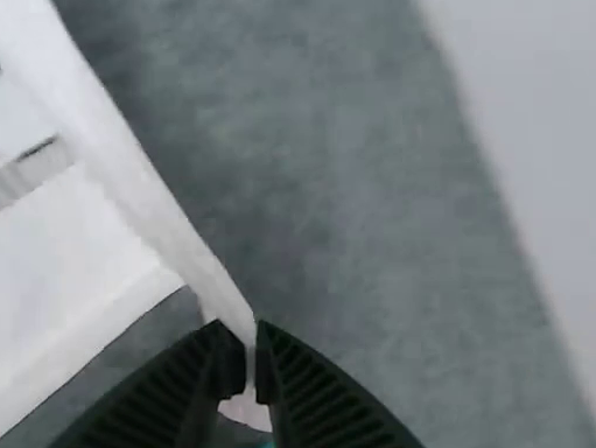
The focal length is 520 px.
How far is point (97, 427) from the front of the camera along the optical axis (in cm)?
8.5

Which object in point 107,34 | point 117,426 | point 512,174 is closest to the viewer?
point 117,426

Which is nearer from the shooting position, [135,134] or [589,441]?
[135,134]

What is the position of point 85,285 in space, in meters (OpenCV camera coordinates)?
(-0.080, 0.023, 0.196)

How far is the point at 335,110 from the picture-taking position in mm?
281

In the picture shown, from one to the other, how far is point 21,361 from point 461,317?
0.278m

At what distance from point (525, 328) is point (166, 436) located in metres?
0.395

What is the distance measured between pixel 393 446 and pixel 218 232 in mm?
166

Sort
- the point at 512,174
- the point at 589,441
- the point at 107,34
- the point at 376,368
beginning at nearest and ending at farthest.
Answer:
the point at 107,34
the point at 376,368
the point at 512,174
the point at 589,441

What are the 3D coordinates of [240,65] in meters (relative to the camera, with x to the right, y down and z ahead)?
(-0.026, -0.073, 0.243)

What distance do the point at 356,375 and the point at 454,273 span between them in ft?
0.344

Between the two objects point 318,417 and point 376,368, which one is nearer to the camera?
point 318,417

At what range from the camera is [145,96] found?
215 millimetres

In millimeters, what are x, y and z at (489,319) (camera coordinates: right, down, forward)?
(140, 70, 389)

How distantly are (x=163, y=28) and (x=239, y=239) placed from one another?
3.81 inches

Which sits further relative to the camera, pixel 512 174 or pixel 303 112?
pixel 512 174

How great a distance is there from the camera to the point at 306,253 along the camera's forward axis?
0.274m

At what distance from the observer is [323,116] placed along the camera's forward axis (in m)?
0.276

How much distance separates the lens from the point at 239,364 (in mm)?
122

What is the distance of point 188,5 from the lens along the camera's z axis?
22.5cm

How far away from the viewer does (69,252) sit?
19.4cm

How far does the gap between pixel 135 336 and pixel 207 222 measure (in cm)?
5.9

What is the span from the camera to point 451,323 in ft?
1.179
